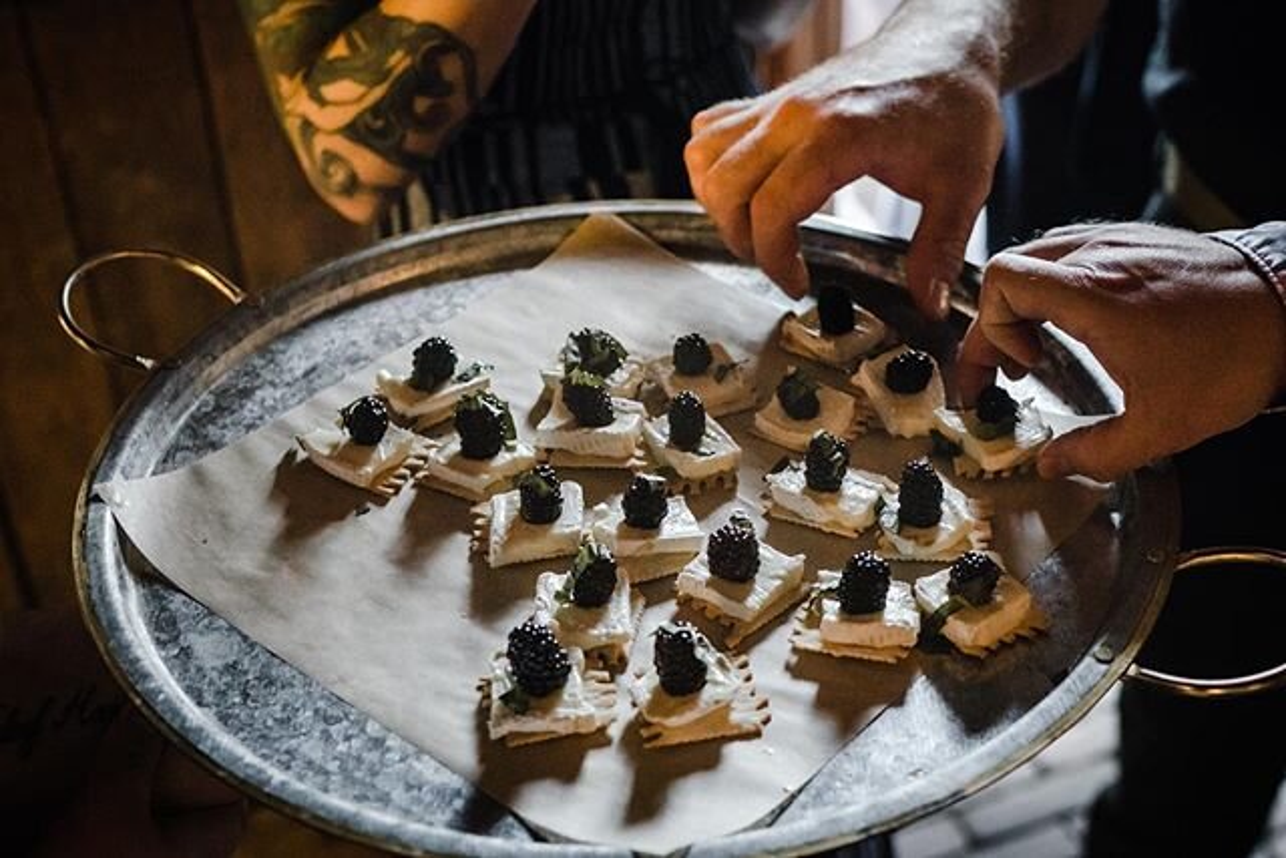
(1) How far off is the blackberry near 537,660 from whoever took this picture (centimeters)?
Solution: Around 79.9 centimeters
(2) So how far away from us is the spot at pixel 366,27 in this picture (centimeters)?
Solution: Around 103.1 centimeters
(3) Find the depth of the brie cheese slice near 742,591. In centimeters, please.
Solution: Around 84.6 centimeters
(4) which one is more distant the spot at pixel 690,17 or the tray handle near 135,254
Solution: The spot at pixel 690,17
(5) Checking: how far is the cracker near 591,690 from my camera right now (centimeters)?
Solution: Around 81.3 centimeters
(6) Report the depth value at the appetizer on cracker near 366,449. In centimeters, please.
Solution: Around 91.9 centimeters
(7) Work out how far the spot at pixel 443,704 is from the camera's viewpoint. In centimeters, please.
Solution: Around 81.2 centimeters
